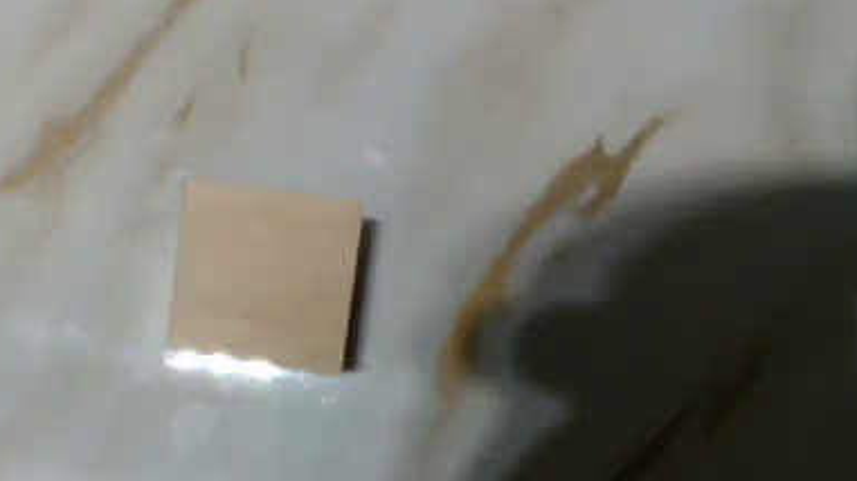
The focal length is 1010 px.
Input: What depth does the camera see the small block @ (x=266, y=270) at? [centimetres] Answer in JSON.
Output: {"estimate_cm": 28.2}
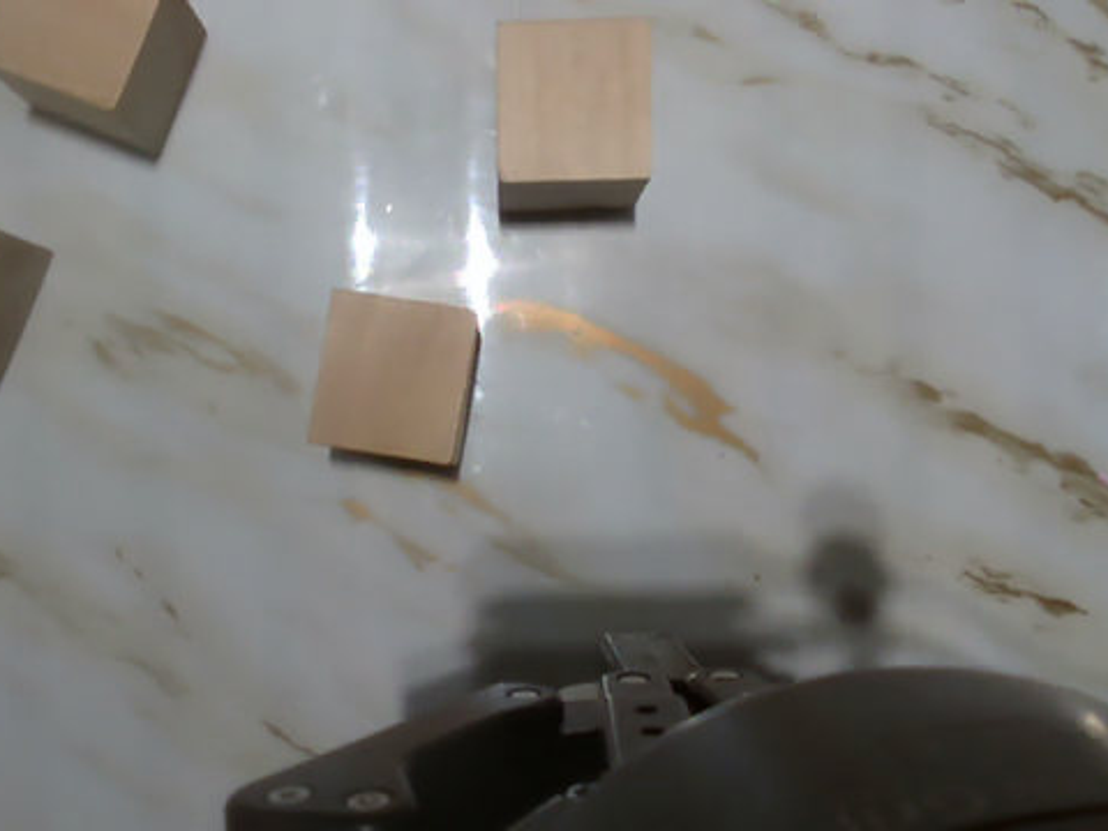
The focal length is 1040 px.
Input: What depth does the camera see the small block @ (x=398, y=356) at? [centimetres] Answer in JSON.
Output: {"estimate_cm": 32.9}
